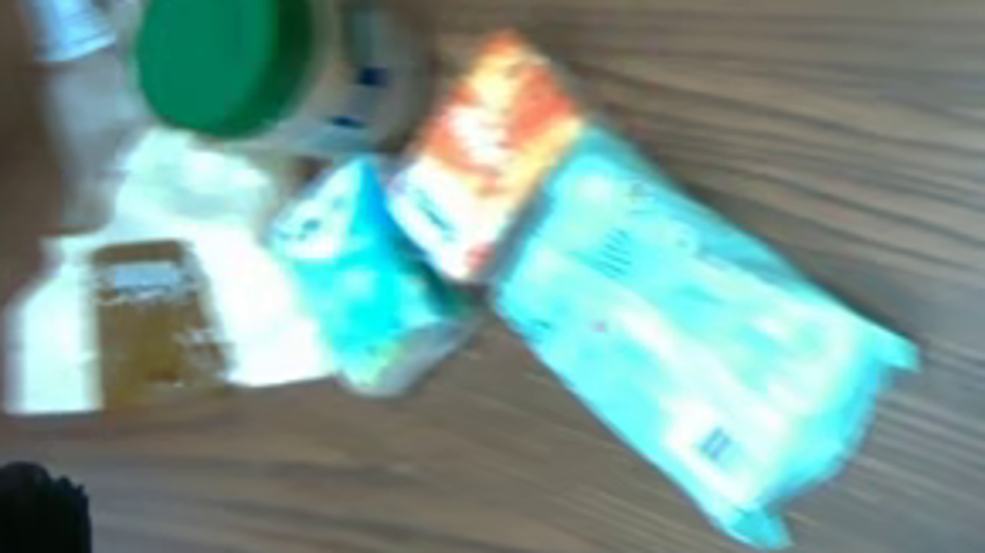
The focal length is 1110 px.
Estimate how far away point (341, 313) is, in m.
0.388
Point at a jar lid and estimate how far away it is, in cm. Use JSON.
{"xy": [225, 49], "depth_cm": 35.9}
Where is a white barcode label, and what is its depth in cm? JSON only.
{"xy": [73, 28], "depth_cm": 46.7}
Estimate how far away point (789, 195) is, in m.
0.354
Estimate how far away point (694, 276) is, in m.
0.334
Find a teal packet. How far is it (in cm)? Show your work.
Pixel: (708, 351)
Endpoints: (525, 231), (844, 456)
Apparent size = √((844 − 525)² + (456 − 231)²) = 390 px
Real size ≈ 11.8 cm
Depth = focal length × real size ÷ apparent size = 1110 × 11.8 ÷ 390 = 33.6 cm
